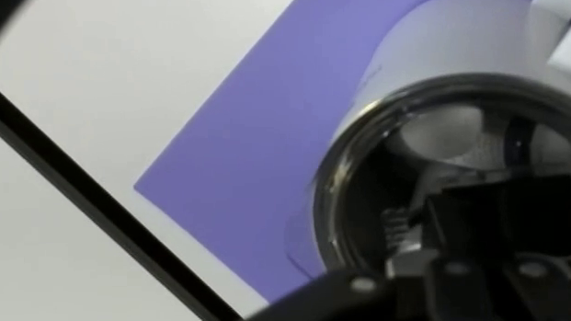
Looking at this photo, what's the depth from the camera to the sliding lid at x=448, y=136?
approx. 6 in
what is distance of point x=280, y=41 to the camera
approx. 10 in
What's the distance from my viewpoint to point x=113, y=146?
approx. 12 in
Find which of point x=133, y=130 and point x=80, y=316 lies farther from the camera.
point x=80, y=316
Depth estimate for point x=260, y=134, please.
approx. 11 in
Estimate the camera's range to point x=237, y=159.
approx. 12 in
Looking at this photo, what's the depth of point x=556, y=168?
approx. 6 in
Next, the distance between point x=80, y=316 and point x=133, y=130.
approx. 5 in
